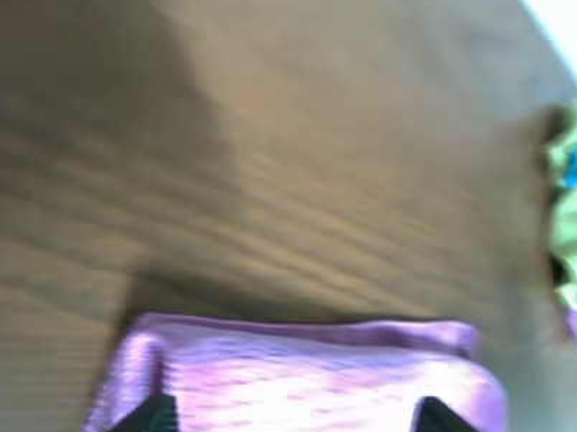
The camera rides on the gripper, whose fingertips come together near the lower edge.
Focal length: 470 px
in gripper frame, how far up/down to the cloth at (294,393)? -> 6.5 centimeters down
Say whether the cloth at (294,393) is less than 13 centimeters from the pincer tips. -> yes
